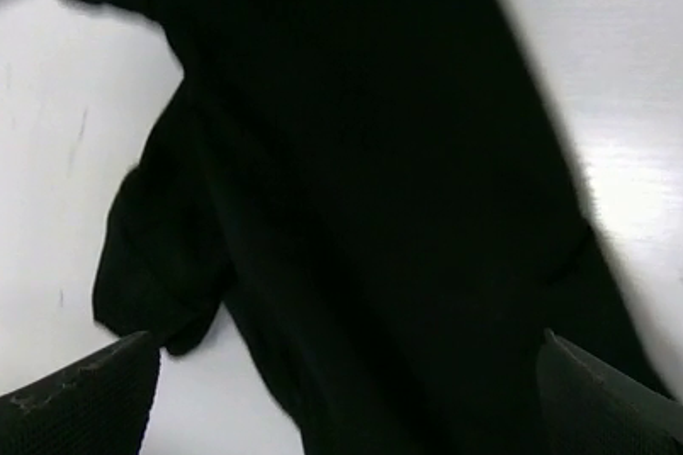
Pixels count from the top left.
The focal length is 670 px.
Question: After going 0.08 m forward, am I still short of the black t-shirt @ (357, 197)?
1: No
2: Yes
Answer: 2

Question: Gripper pointing at the black t-shirt @ (357, 197) with under 0.045 m of offset from its axis?
1: No
2: Yes
Answer: 1

